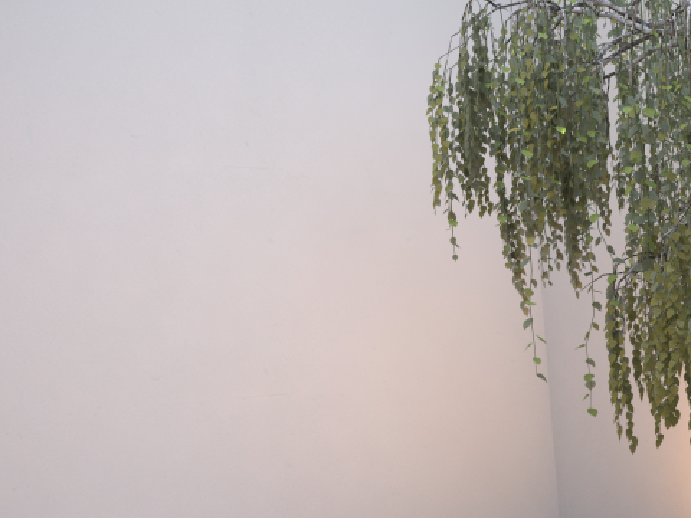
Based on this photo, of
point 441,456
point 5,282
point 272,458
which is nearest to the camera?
point 5,282

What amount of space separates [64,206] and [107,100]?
423mm

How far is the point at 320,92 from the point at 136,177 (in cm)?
83

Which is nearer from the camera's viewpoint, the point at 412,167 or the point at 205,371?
the point at 205,371

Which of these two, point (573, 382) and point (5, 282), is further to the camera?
point (573, 382)

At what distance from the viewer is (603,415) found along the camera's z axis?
519cm

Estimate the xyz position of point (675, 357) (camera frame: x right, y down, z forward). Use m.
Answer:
(0.67, 0.19, 2.48)

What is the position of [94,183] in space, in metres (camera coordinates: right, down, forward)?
(-0.85, -0.24, 4.81)

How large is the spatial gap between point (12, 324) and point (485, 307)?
1.87m

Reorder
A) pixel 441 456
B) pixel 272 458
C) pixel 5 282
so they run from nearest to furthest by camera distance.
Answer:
pixel 5 282 → pixel 272 458 → pixel 441 456

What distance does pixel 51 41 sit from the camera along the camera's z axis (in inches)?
190

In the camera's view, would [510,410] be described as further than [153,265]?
Yes

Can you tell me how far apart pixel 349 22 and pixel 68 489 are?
2.15 meters

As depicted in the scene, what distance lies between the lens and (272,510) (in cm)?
487

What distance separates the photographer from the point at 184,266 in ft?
16.1

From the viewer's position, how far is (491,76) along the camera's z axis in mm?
3250

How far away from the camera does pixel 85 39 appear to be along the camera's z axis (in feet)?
16.0

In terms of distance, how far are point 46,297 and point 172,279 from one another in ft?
1.39

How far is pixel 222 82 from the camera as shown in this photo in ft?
16.7

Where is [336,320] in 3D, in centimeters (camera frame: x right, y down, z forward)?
(-4, 25, 513)

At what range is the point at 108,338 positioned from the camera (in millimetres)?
4728

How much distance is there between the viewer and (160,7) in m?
5.03

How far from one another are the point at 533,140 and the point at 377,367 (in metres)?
2.24
